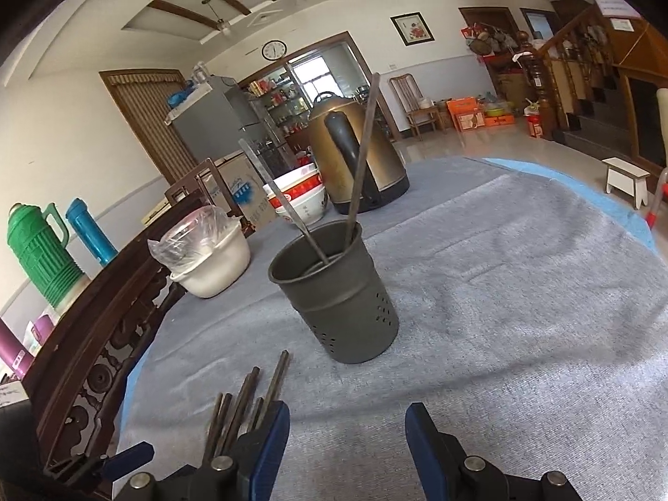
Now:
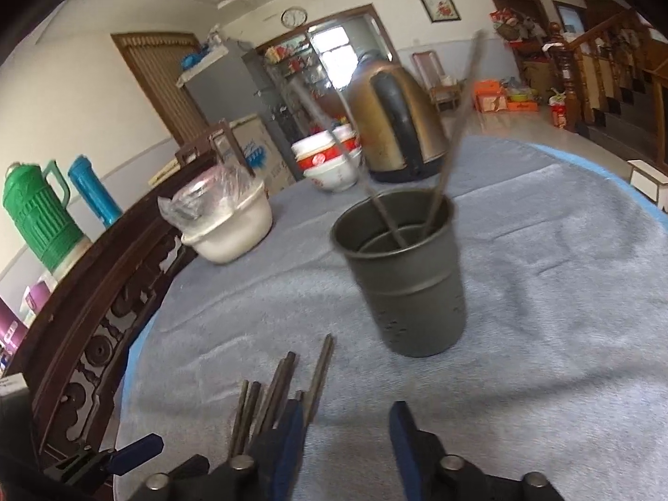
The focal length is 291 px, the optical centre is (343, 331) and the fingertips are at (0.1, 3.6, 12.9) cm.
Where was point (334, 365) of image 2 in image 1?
[289, 375]
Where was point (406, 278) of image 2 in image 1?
[322, 295]
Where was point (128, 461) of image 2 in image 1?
[120, 467]
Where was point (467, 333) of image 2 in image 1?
[397, 339]
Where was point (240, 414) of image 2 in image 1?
[215, 421]
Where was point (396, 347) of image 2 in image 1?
[335, 356]
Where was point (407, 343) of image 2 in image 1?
[341, 352]
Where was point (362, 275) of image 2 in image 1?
[292, 297]
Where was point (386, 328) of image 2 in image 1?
[322, 340]
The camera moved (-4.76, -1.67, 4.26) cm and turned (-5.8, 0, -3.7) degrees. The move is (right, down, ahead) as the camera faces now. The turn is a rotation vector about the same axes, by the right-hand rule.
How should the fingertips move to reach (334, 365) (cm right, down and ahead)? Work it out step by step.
Match in image 1: (289, 375)
Lens distortion: small
With the camera's turn undone = (289, 375) rotated by (5.8, 0, 3.7) degrees = (288, 342)
Disparity in x = 288 − 334 = -46 px
Pixels from centre = 288 − 343 = -55 px
Depth = (focal length × move right − pixels from centre × move ahead) ÷ disparity = (291 × (-4.76) − (-55) × 4.26) ÷ (-46) = (-1385.16 − (-234.3)) ÷ (-46) = -1150.86 ÷ (-46) = 25.0 cm
Right of the camera = (x − centre x) × depth ÷ focal length = (334 − 343) × 25.0 ÷ 291 = -0.8 cm
Down from the camera = (y − centre y) × depth ÷ focal length = (365 − 331) × 25.0 ÷ 291 = 2.9 cm
Offset = (right, down, depth) − fingertips = (-0.8, 2.9, 25.0) − (0.1, 3.6, 12.9) = (-0.9, -0.7, 12.1) cm
Would the fingertips close on that exact spot? no
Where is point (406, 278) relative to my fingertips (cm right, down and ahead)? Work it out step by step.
Match in image 1: (322, 295)
Lens distortion: small
With the camera's turn undone = (322, 295) rotated by (5.8, 0, 3.7) degrees = (325, 263)
Disparity in x = 325 − 406 = -81 px
Pixels from centre = 325 − 343 = -18 px
Depth = (focal length × move right − pixels from centre × move ahead) ÷ disparity = (291 × (-4.76) − (-18) × 4.26) ÷ (-81) = (-1385.16 − (-76.68)) ÷ (-81) = -1308.48 ÷ (-81) = 16.2 cm
Right of the camera ≈ 3.6 cm
Down from the camera ≈ -3.1 cm
Offset = (right, down, depth) − fingertips = (3.6, -3.1, 16.2) − (0.1, 3.6, 12.9) = (3.5, -6.7, 3.3) cm
Would the fingertips close on that exact spot? no
